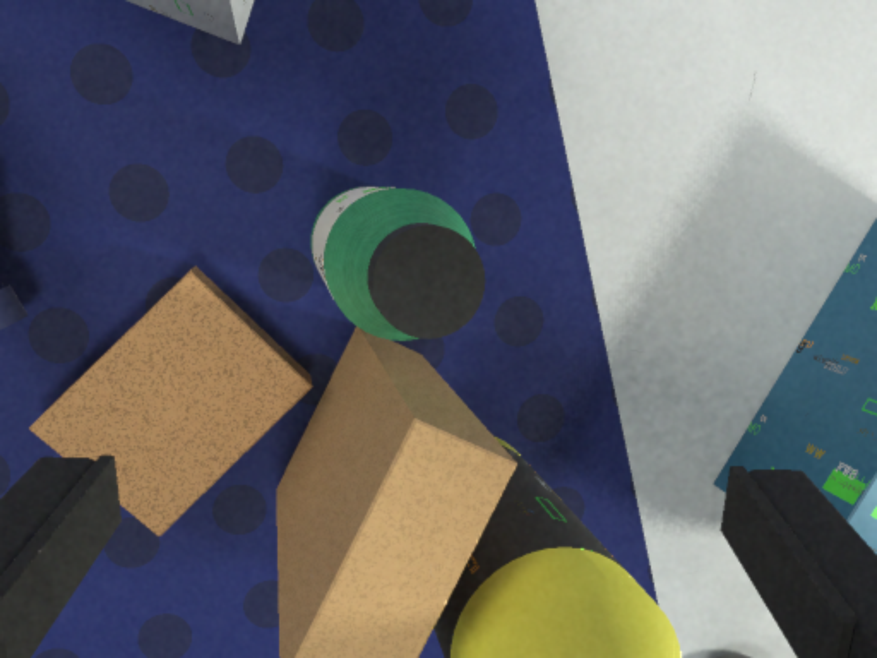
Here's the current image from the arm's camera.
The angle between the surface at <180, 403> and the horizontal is 0°.
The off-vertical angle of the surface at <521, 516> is 0°.
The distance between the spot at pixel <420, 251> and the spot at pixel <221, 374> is 151 millimetres.
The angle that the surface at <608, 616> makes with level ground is 64°.
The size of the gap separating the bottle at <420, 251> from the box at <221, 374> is 34 millimetres.
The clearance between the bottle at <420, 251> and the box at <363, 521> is 12 millimetres.
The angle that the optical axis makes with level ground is 75°.
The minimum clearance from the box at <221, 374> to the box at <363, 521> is 9 millimetres.
